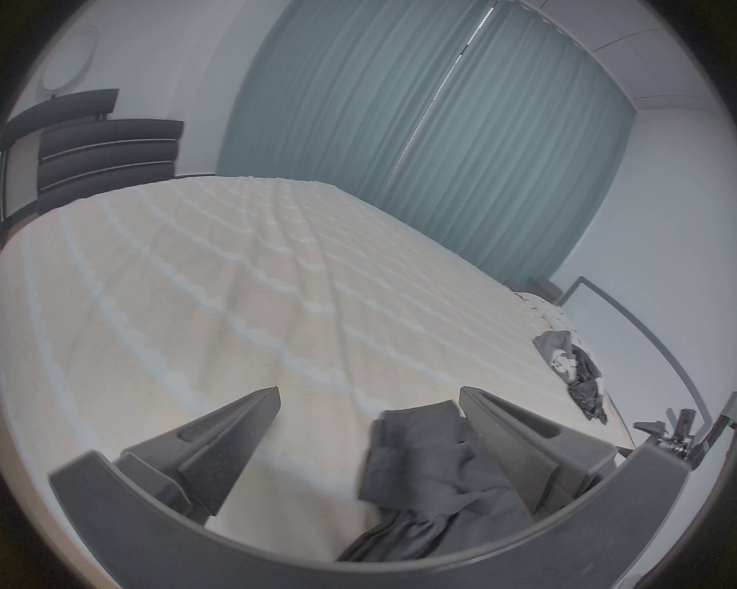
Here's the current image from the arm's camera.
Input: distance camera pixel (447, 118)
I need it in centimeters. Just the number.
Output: 110.0
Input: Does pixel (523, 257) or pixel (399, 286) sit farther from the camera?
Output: pixel (523, 257)
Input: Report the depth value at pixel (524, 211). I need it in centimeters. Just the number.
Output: 129.7
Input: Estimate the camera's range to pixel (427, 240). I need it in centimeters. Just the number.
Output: 106.3
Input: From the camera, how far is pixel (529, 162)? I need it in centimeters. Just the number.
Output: 109.4
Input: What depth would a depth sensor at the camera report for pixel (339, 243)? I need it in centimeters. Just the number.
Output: 42.4
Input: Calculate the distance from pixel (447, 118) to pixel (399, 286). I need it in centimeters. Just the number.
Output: 156.7
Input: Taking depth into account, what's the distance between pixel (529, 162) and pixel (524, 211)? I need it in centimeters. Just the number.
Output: 40.8
